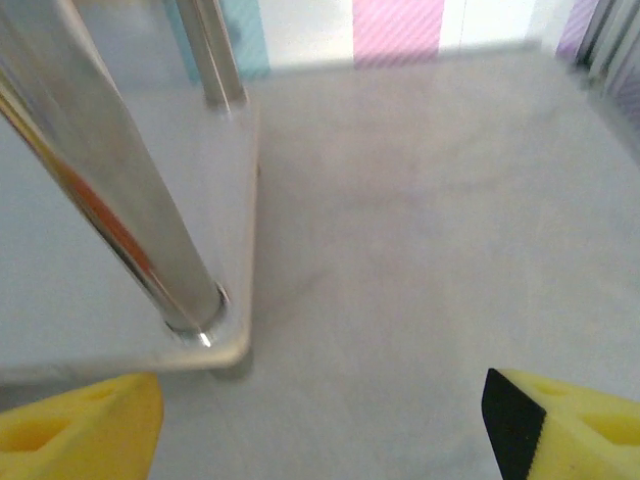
Euclidean point (507, 414)–point (313, 430) (cm): 14.2
which nearer point (313, 430) or point (64, 336): point (64, 336)
greater camera distance (point (195, 308), point (552, 468)): point (195, 308)
point (507, 414) z-depth (cm): 8.2
point (438, 78) depth value (cm): 38.4
point (580, 106) camera range (cm): 34.3
